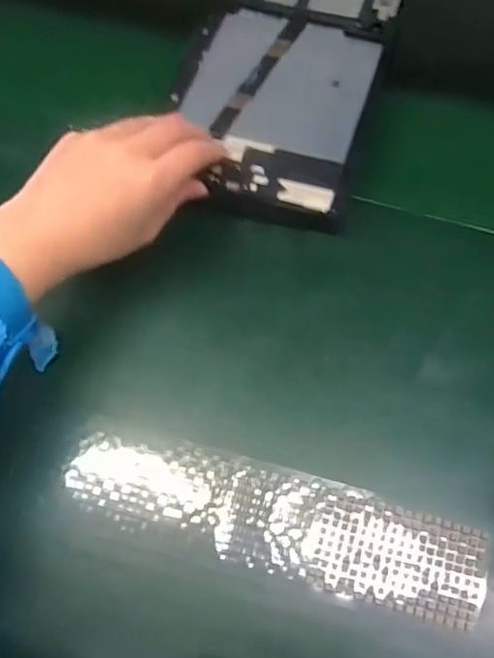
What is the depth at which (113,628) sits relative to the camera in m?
0.335

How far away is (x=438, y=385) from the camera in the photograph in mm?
385

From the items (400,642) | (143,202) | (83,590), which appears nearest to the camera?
(400,642)

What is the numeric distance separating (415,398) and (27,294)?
25.2 centimetres

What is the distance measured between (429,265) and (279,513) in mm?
213

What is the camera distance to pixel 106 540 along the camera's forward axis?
354 millimetres

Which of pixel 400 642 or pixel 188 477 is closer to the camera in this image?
pixel 400 642

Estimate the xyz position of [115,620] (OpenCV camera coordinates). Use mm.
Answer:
(-77, 171, 336)

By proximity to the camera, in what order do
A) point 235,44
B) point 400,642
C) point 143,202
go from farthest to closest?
1. point 235,44
2. point 143,202
3. point 400,642

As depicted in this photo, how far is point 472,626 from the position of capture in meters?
0.311

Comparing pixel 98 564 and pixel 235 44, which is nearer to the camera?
pixel 98 564

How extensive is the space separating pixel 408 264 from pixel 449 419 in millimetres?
121

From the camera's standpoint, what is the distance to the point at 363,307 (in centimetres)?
41.6

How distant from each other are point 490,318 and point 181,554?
0.883 feet

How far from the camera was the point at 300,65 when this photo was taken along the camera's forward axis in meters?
0.491

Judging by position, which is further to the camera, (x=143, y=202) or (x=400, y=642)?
(x=143, y=202)

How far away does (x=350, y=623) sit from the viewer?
319mm

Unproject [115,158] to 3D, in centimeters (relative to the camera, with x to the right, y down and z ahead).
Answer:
(-7.8, -10.1, 37.8)

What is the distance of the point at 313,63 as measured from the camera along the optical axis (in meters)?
0.489

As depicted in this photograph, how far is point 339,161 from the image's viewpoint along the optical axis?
0.435 m

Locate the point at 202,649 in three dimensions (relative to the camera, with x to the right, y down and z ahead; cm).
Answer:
(-2.6, 18.4, 32.2)

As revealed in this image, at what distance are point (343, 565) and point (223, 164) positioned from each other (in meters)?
0.286

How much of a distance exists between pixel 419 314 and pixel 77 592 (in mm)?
286
